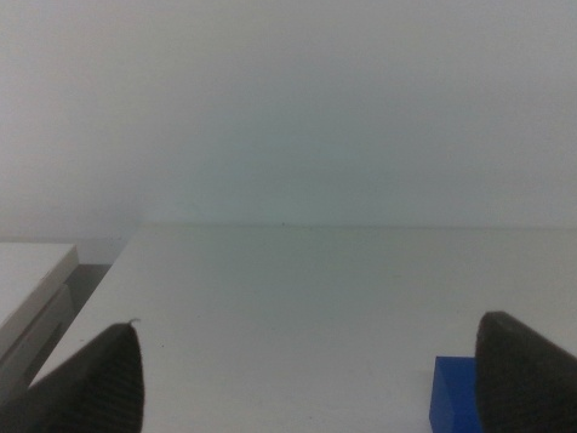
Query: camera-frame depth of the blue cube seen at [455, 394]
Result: about 32.7 centimeters
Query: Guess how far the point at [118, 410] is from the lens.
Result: about 10.6 centimeters
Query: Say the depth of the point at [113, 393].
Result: about 10.3 centimeters
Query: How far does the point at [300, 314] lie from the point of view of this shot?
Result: about 48.1 centimeters
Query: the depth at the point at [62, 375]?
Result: about 9.4 centimeters
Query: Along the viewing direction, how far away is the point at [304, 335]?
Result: about 45.4 centimeters
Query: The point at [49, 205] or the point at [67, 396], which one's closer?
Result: the point at [67, 396]
